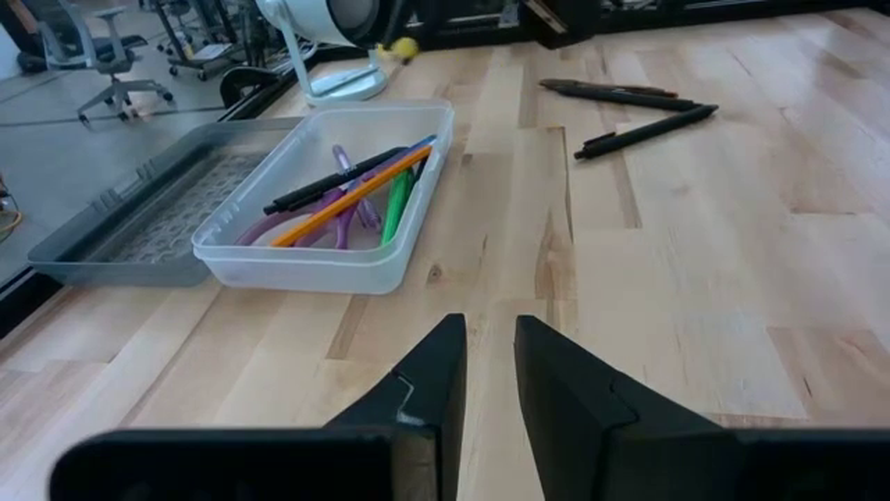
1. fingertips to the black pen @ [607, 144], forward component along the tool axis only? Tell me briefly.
0.271 m along the approach axis.
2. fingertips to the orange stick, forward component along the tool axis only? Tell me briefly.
0.181 m along the approach axis.
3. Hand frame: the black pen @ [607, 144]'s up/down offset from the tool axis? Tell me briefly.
Moving 0.016 m up aligns it.
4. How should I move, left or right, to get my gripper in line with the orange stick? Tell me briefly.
Left, no doubt.
